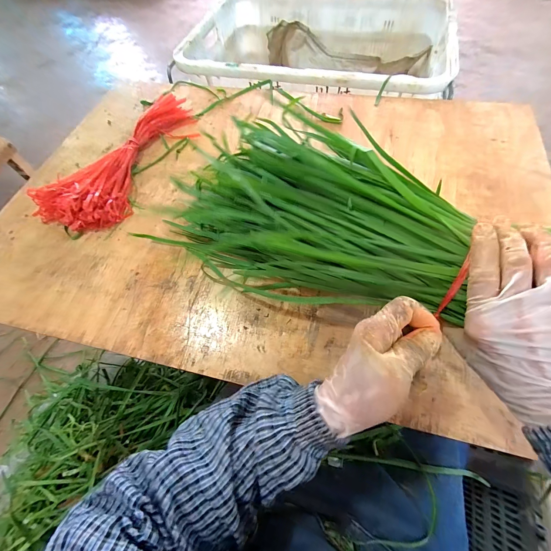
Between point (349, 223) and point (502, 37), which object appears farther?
point (502, 37)

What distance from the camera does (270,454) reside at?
0.20m

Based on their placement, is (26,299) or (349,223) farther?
(26,299)

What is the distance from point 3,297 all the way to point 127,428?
299 millimetres

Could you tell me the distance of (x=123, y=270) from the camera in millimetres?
390

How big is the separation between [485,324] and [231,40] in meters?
1.13

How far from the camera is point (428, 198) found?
24.8cm

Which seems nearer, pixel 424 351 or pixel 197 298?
pixel 424 351

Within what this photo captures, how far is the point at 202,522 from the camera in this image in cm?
20.1

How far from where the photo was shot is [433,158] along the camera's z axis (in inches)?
17.87

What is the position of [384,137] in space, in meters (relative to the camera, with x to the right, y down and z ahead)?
(0.204, -0.260, 0.488)

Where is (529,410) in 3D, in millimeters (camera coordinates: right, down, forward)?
(184, 98, 188)

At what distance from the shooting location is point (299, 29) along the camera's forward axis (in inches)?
31.36

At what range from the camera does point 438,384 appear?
0.973 ft

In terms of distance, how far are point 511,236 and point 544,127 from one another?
5.510 ft

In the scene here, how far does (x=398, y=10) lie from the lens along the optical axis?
76.4 cm

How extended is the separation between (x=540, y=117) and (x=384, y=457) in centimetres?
177.9

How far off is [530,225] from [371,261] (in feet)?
0.40

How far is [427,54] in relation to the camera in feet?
2.54

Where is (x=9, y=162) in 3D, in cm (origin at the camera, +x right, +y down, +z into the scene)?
(-105.8, -45.0, 103.1)

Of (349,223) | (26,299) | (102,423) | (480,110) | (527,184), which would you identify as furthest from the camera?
(480,110)

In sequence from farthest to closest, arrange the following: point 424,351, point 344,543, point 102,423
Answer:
1. point 102,423
2. point 344,543
3. point 424,351

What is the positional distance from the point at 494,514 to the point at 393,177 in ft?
2.10
